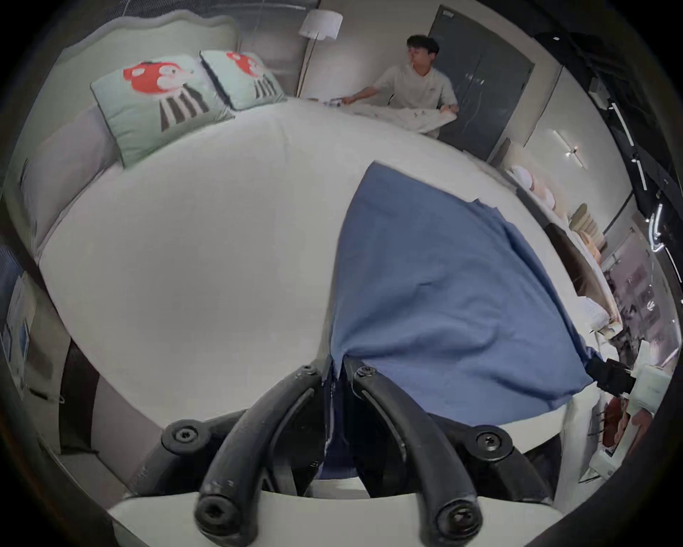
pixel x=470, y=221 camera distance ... 0.332m
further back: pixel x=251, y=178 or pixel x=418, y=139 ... pixel x=418, y=139
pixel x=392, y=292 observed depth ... 0.197m
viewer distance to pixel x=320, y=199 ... 0.279m
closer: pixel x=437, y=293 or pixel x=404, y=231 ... pixel x=437, y=293
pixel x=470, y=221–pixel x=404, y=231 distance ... 0.180m
